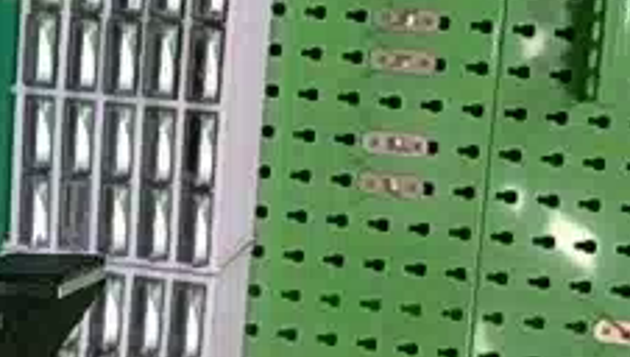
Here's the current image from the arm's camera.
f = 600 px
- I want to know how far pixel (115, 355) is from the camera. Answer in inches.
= 24.9
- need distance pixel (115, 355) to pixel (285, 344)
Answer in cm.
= 22.0
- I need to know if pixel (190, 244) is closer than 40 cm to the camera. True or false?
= false
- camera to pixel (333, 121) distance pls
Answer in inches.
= 29.0
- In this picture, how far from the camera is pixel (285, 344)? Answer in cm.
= 77.9
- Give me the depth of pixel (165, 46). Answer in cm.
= 58.6
